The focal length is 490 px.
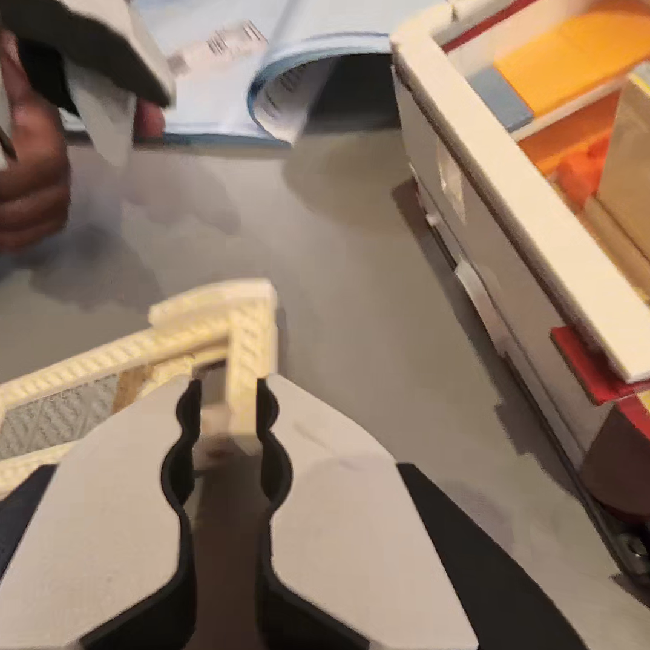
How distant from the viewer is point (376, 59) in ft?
0.855

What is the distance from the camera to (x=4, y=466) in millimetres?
184

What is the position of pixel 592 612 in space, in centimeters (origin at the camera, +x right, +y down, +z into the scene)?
(6.5, 7.4, 12.6)

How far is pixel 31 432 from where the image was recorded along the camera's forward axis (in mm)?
190

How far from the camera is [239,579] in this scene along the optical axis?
0.149m

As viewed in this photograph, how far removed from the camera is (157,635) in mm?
60

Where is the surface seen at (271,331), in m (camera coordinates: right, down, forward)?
(-0.021, 0.004, 0.173)

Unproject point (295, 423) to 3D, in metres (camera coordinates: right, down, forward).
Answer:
(-0.007, 0.022, 0.105)

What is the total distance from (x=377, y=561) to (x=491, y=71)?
0.460 feet

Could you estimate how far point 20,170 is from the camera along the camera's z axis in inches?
8.31

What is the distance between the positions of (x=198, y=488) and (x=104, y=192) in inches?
7.71

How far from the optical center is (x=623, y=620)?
4.88 inches

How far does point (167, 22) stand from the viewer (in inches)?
13.35

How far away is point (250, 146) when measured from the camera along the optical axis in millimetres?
260
